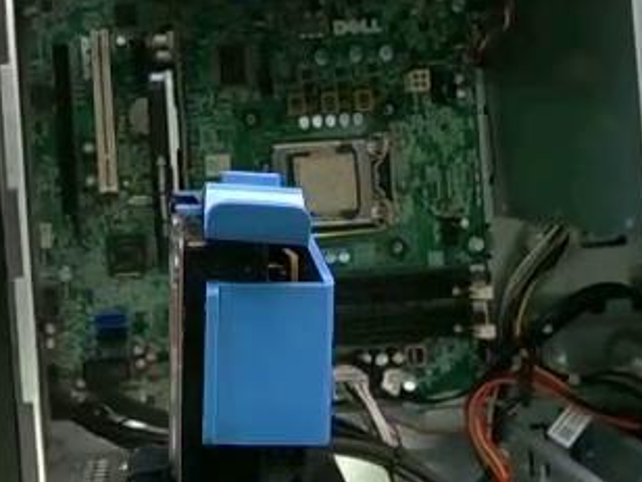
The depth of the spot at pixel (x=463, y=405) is 0.476 metres.
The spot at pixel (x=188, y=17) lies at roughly 0.429 metres from the camera.
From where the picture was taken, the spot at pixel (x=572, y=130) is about 0.384 metres away.
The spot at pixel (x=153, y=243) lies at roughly 0.435 metres from the camera.
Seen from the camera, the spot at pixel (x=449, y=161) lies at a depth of 0.463 metres.
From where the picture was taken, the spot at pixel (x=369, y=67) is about 0.449 metres away.
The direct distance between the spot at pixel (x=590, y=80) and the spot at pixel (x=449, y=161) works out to 0.112 metres.
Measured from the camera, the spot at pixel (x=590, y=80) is 0.362 metres away.
